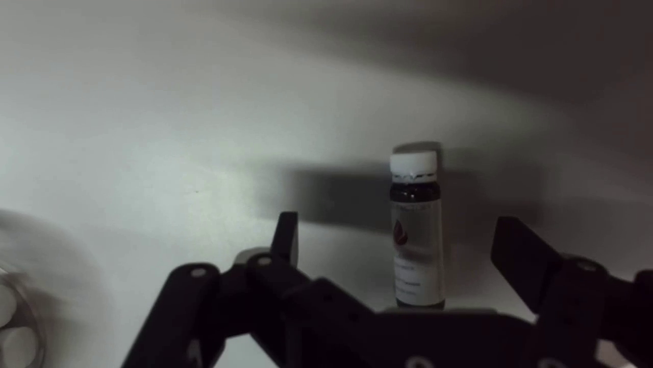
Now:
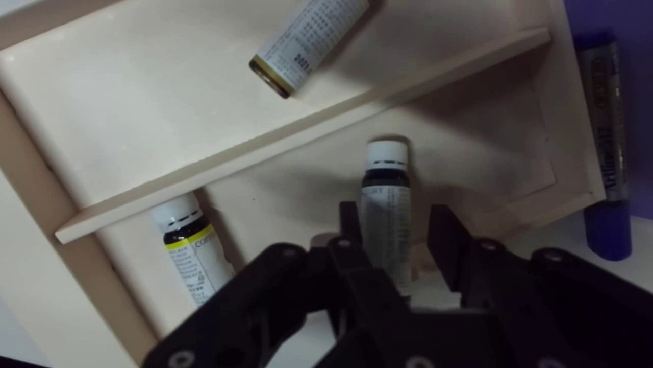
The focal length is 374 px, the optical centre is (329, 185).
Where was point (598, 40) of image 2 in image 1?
out of view
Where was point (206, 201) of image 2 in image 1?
out of view
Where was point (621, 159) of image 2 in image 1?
out of view
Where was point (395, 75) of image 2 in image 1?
out of view
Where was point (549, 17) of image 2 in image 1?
out of view
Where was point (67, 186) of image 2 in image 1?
out of view
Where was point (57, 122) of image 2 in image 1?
out of view
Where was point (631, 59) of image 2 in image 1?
out of view
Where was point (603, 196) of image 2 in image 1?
out of view
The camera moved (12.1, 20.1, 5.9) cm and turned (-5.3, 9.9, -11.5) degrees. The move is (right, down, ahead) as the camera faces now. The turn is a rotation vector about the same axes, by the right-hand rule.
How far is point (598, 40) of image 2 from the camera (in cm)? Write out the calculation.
In image 1: out of view, so can't triangulate
Depth by eye: about 18.0 cm
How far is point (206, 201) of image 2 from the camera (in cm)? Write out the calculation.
In image 1: out of view, so can't triangulate
Depth by eye: about 19.3 cm
